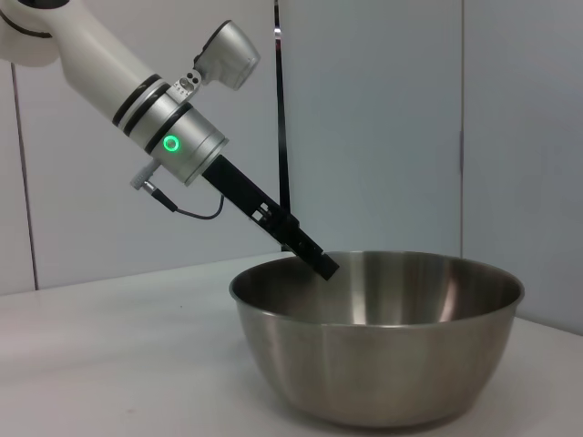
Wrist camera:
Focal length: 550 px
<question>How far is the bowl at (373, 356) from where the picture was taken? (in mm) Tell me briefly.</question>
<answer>About 347 millimeters from the camera.</answer>
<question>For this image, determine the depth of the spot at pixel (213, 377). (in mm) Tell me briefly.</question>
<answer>Estimated at 482 millimeters.</answer>
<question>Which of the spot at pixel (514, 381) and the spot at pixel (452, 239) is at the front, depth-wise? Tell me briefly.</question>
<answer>The spot at pixel (514, 381).</answer>
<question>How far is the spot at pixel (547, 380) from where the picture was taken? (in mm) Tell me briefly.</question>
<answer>Roughly 457 millimeters from the viewpoint.</answer>
